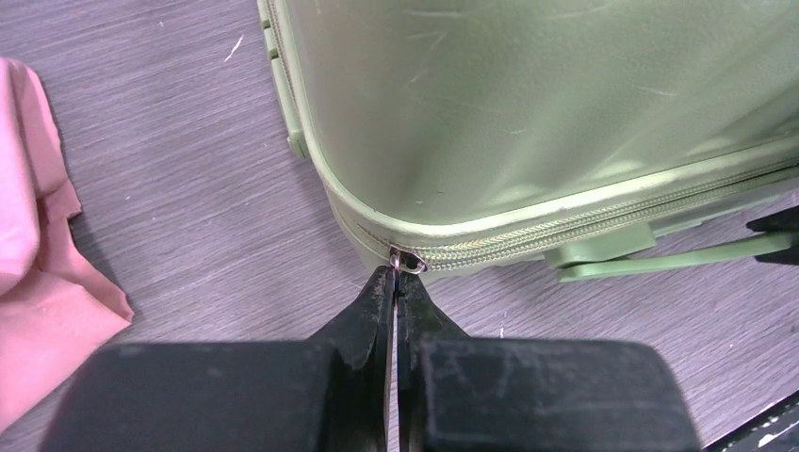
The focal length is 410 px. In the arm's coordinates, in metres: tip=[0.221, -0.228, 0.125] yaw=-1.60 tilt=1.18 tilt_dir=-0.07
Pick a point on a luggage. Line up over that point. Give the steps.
Luggage: pixel (533, 129)
Going straight down, the gripper lands at: (377, 310)
Offset right in the image ≈ 0.031 m
Offset up in the image ≈ 0.027 m
Image right, in the arm's axes = (cos(yaw), sin(yaw)) = (cos(-1.60), sin(-1.60)) = (-0.029, -1.000)
Image up, in the arm's axes = (-sin(yaw), cos(yaw)) = (1.000, -0.029)
Move = offset right · image right + offset up · image up = 0.031 · (-0.029, -1.000) + 0.027 · (1.000, -0.029) = (0.026, -0.032) m
New position = tip + move = (0.221, -0.228) + (0.026, -0.032) = (0.247, -0.260) m
Length of the move = √(0.026² + (-0.032)²) = 0.041 m
Lined up before the move (within 0.02 m)? 0.041 ≥ 0.02, so no
